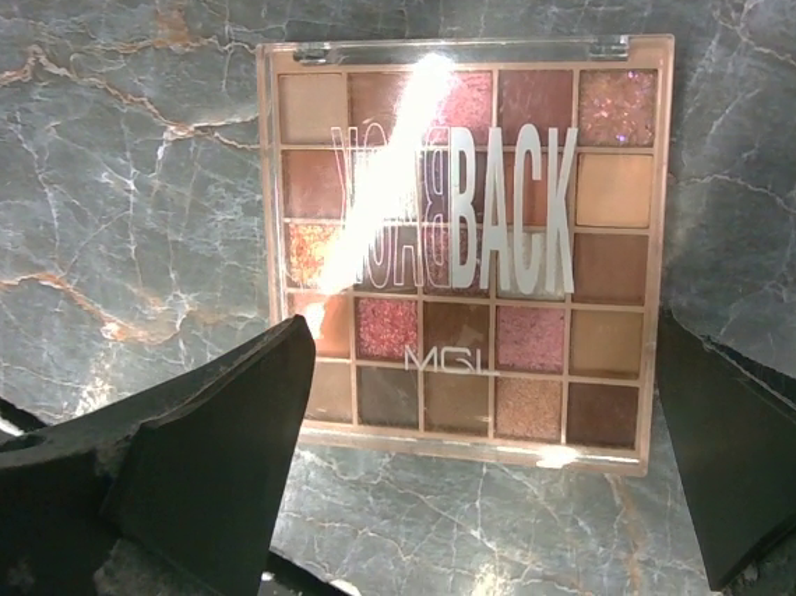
the palette near (464, 155) - width (cm):
11
depth to the palette near (464, 155) (cm):
15
